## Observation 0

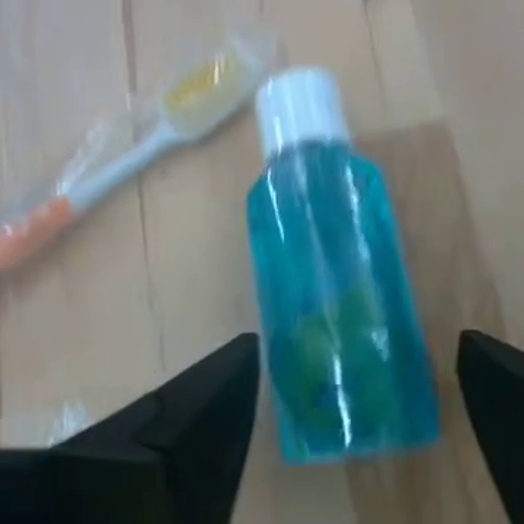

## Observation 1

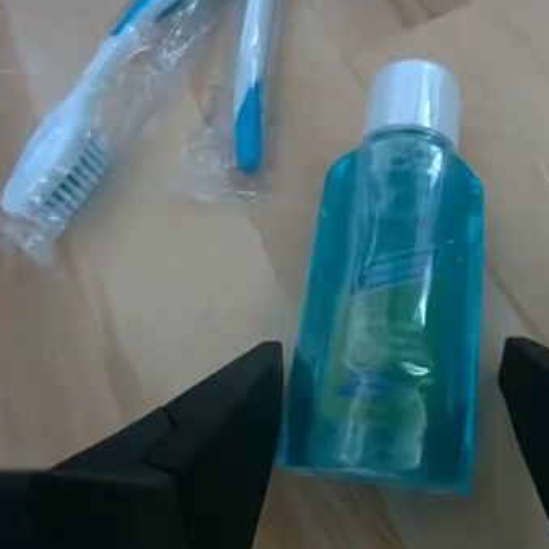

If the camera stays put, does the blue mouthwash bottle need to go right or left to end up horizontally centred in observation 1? Left
